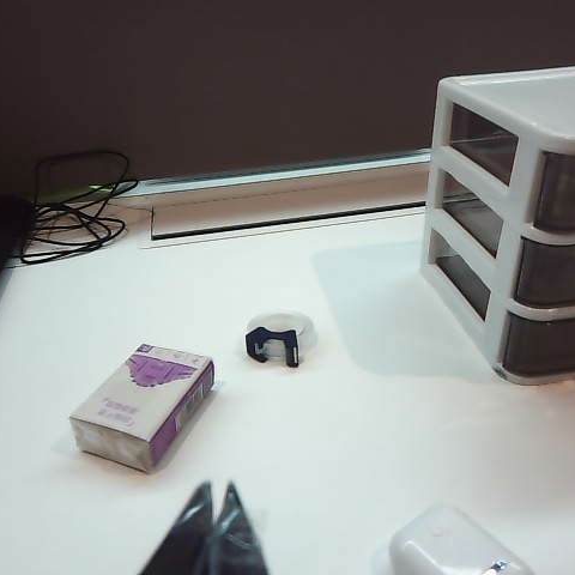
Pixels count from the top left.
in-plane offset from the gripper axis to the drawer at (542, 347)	right 170 mm, then down 111 mm
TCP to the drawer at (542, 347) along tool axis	207 mm
